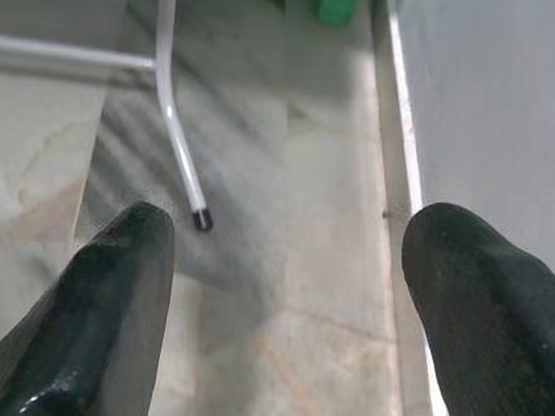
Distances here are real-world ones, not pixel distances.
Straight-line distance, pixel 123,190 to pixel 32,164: 14.9 centimetres.
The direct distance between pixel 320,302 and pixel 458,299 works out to 75.3 centimetres.
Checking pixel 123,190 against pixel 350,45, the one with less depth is pixel 123,190.
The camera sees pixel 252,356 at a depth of 76.2 centimetres.
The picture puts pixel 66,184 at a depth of 81.3 centimetres.
